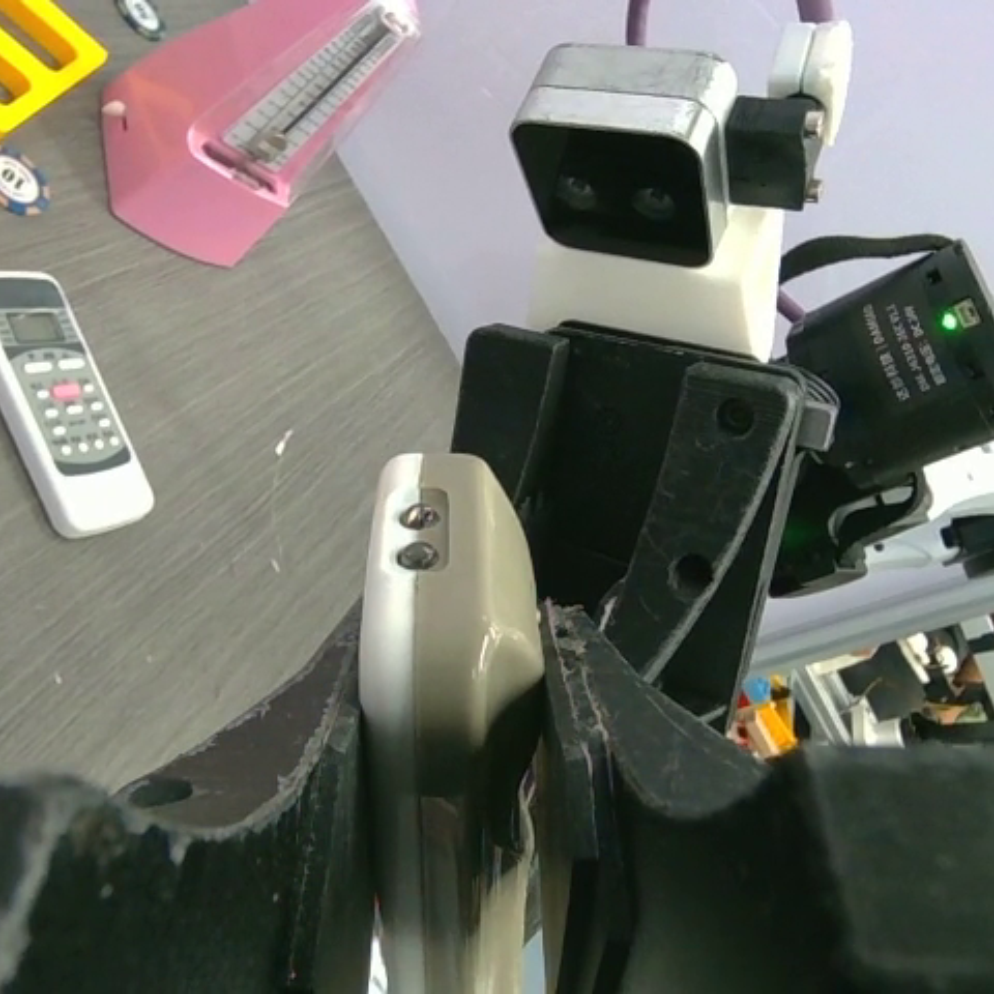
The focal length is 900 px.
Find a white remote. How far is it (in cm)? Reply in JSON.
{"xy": [27, 342], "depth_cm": 42.5}
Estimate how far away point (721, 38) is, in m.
0.695
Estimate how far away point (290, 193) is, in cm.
57.0
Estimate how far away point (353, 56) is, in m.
0.493
